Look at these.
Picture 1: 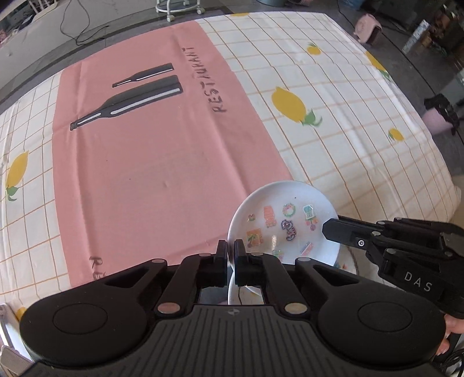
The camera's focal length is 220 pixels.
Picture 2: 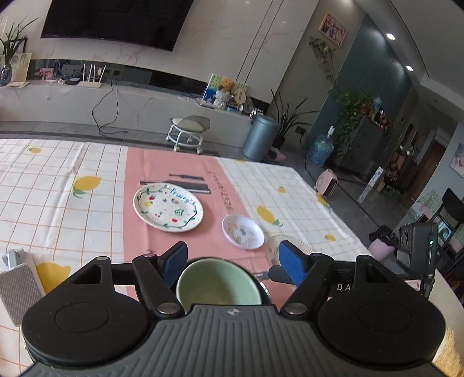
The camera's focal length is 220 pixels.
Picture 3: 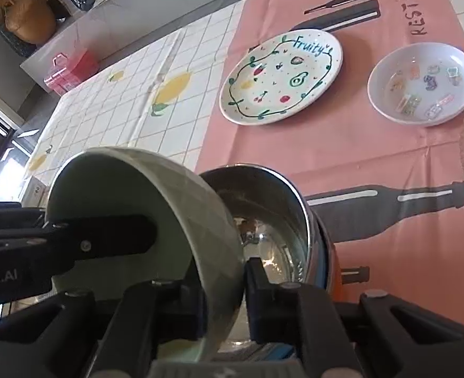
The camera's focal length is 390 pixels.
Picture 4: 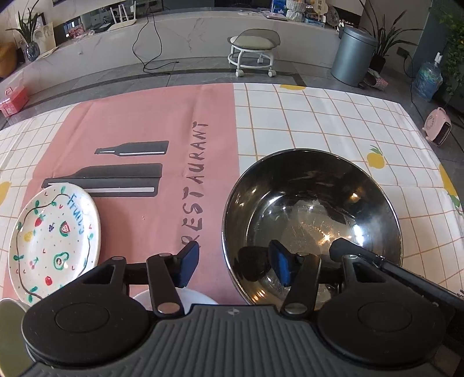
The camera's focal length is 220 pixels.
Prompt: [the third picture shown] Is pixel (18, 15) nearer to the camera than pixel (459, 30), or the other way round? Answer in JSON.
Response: {"result": "pixel (459, 30)"}

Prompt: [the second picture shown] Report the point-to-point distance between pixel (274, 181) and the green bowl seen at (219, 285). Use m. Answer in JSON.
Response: {"result_m": 0.555}

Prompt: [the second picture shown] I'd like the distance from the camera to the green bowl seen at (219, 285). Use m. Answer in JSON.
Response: {"result_m": 0.254}

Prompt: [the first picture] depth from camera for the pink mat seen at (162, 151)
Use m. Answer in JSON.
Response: {"result_m": 0.246}

